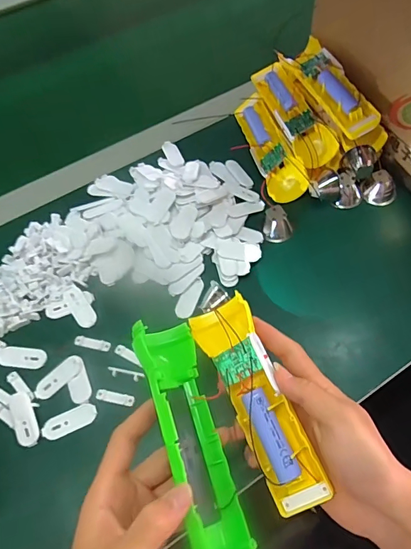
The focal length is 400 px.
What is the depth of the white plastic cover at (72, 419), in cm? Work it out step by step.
Edges: (41, 435), (96, 409)
True span ≈ 5.7 cm
Apparent span = √((96 - 41)² + (435 - 409)²) = 61 px
Distance = focal length · true span / apparent span = 400 · 5.7 / 61 = 37.4 cm
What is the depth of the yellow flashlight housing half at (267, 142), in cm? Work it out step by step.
Edges: (250, 96), (295, 200)
True span ≈ 14.4 cm
Apparent span = √((295 - 250)² + (200 - 96)²) = 113 px
Distance = focal length · true span / apparent span = 400 · 14.4 / 113 = 51.0 cm
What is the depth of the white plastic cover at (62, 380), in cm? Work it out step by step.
Edges: (35, 396), (81, 358)
True span ≈ 5.8 cm
Apparent span = √((81 - 35)² + (396 - 358)²) = 60 px
Distance = focal length · true span / apparent span = 400 · 5.8 / 60 = 38.7 cm
